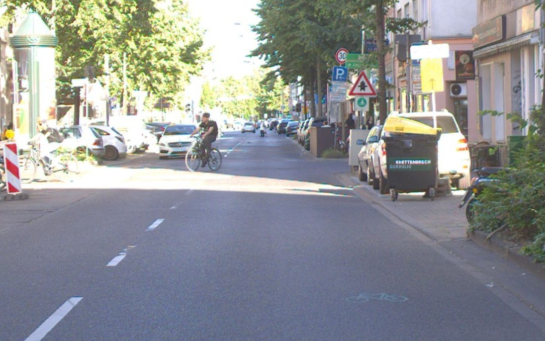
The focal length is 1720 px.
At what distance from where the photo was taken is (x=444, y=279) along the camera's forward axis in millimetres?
16655

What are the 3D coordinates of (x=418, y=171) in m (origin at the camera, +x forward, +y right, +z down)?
(31.91, 2.70, 0.01)

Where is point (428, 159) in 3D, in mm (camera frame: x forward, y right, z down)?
(31890, 2896, -196)

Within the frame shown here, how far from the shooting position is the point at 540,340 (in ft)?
40.1

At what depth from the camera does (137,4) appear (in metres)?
60.6

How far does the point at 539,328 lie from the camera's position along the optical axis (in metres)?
12.9

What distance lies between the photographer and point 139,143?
70025 millimetres

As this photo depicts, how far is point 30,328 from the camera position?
12.8 m

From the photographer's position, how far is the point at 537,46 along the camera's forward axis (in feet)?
140

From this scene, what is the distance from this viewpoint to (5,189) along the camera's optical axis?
120 ft

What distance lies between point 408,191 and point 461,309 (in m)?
17.9

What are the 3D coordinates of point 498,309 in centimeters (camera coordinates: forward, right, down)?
(1412, 186, 113)

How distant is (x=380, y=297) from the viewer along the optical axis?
14915 mm

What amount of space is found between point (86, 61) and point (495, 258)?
2104 inches
